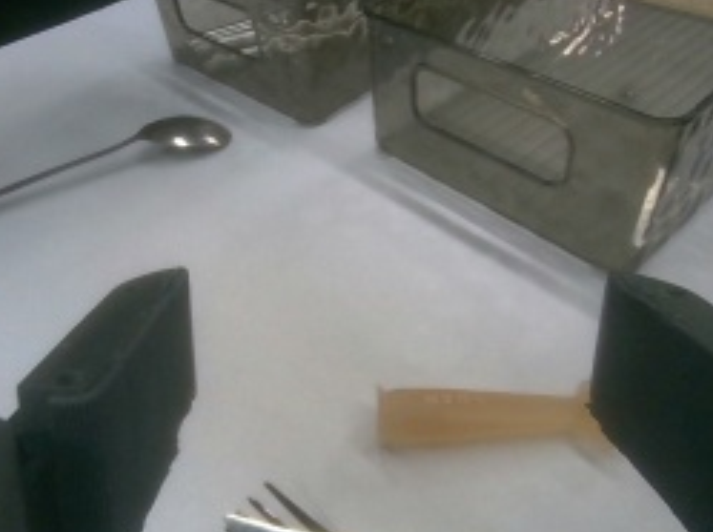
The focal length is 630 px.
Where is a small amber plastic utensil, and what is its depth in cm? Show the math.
Position in the image: (433, 416)
Edges: (493, 393), (493, 439)
Apparent size = 439 − 393 = 46 px
True size ≈ 1.5 cm
Depth = focal length × true size / apparent size = 630 × 1.5 / 46 = 20.5 cm
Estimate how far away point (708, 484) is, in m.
0.076
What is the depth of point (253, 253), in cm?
29.1
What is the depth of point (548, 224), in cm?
26.9
